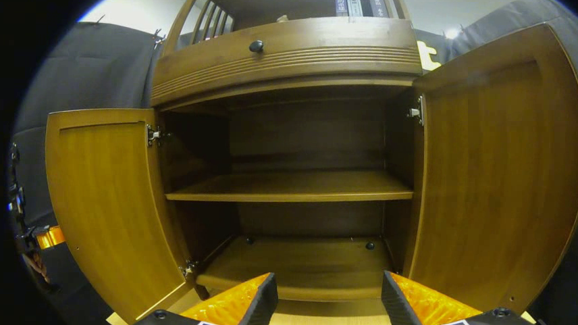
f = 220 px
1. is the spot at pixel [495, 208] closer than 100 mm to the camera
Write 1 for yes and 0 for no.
0
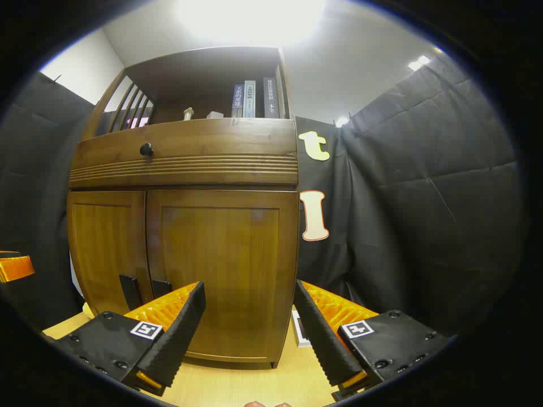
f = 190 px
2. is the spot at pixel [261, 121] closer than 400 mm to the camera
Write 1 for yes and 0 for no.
1
